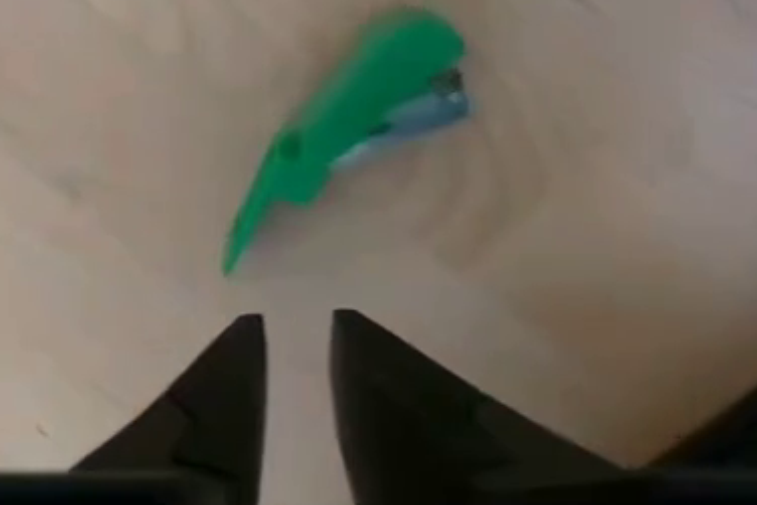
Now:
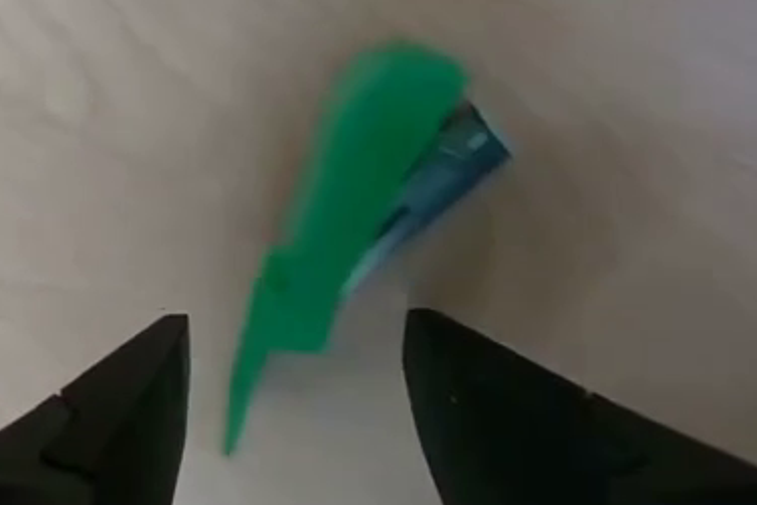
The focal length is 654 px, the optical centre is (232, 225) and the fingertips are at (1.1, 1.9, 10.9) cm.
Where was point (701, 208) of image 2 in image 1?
[604, 162]
